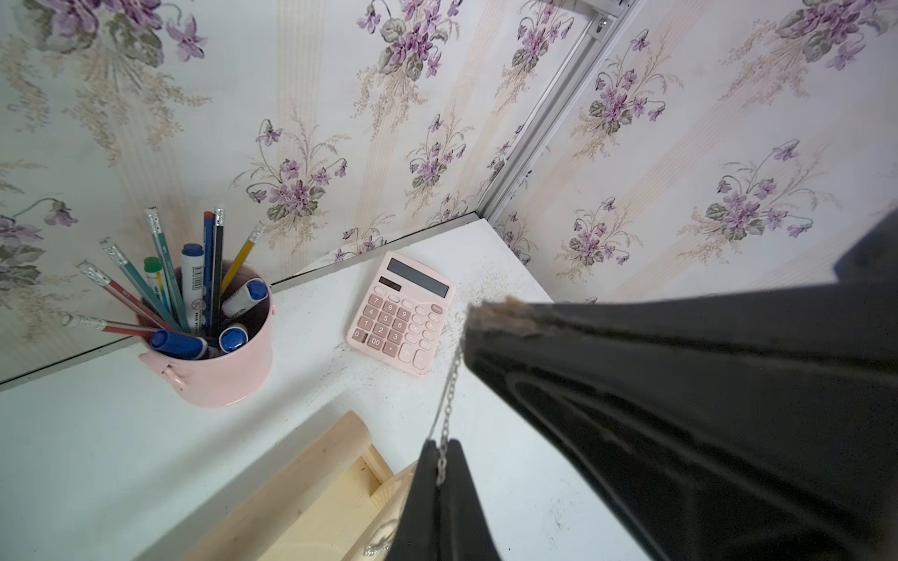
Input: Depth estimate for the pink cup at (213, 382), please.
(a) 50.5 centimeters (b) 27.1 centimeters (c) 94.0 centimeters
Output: b
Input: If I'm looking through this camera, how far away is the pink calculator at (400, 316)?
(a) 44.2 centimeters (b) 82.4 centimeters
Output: a
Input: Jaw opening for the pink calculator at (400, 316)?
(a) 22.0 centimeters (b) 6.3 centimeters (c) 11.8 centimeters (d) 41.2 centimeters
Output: c
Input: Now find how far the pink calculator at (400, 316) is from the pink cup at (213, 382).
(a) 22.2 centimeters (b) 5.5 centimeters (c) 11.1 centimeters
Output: a
